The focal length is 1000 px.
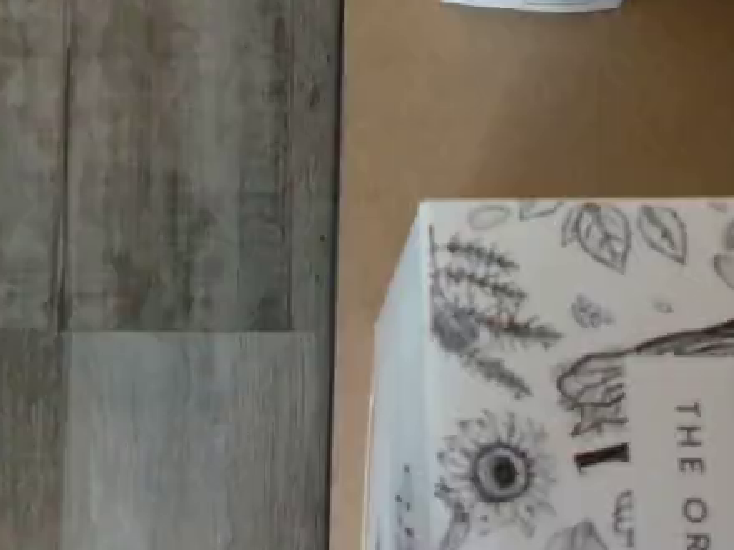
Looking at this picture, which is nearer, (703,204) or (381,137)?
(703,204)

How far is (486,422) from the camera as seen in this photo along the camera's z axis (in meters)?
0.126

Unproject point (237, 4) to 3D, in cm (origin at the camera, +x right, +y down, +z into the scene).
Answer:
(-5.2, -10.8, 40.1)

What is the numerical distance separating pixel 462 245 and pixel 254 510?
0.870 feet

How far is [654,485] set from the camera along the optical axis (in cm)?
12.3

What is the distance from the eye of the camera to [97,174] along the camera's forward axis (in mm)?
388

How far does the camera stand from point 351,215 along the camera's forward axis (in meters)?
0.316

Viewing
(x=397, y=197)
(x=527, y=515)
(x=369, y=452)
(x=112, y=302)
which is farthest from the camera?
(x=112, y=302)

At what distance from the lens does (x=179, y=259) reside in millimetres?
385

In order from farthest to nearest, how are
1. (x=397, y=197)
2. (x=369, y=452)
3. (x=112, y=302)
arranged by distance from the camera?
1. (x=112, y=302)
2. (x=397, y=197)
3. (x=369, y=452)

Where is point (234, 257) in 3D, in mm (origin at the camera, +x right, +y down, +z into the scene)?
(-51, -7, 386)

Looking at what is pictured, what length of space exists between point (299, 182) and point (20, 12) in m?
0.129

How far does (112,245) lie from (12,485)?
9.5 cm

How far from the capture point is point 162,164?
0.390 metres

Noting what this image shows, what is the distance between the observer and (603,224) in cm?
13.0

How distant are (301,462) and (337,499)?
7.2 cm

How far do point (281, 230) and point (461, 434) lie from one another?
0.880 feet

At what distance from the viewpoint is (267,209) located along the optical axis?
389 mm

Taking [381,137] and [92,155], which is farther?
[92,155]

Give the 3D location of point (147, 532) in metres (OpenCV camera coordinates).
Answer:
(-0.080, 0.094, 0.370)

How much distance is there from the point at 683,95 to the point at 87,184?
22.0 centimetres

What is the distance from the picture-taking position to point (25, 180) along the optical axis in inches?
15.22
